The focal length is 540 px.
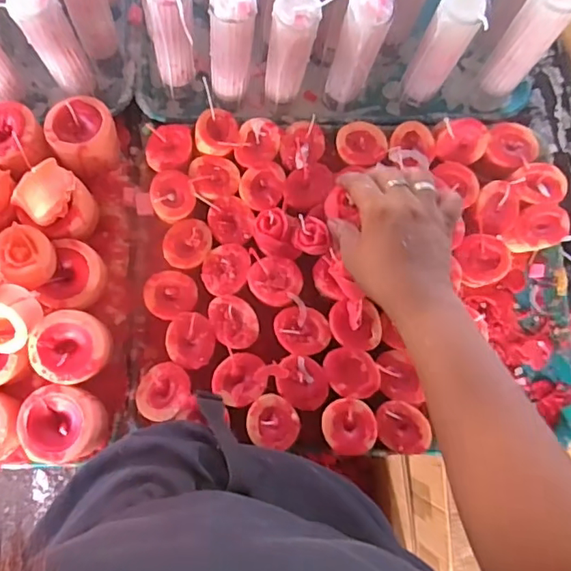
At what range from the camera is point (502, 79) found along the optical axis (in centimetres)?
58.4

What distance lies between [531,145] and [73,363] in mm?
501

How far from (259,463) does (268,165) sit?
0.292 metres

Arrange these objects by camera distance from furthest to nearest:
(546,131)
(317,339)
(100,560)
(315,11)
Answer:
(546,131), (317,339), (315,11), (100,560)

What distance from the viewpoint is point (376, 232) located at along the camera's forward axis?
0.426m

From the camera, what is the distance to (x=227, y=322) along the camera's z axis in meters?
0.518

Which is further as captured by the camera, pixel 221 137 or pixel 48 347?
pixel 221 137

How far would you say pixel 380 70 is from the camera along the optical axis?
25.33 inches

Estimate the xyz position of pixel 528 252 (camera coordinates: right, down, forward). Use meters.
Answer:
(0.258, -0.036, 0.610)

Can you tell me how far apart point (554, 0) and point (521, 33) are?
41 millimetres

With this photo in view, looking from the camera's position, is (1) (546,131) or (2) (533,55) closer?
(2) (533,55)

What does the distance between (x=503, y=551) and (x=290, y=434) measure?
0.658 feet

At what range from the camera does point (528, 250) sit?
1.964 ft

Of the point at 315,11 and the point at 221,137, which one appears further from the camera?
the point at 221,137

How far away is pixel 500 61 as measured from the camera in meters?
0.566

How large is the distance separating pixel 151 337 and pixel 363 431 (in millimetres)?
224

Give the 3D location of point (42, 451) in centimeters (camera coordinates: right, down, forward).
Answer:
(-21.5, 14.7, 45.8)

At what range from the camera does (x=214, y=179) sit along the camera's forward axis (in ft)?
1.807

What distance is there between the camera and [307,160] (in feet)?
1.834

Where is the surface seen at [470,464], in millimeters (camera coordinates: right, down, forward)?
(122, 119, 380)

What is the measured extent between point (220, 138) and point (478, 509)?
0.403 metres

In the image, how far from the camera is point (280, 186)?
0.549 metres

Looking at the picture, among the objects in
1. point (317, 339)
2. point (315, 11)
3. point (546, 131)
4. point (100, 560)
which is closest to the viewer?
point (100, 560)
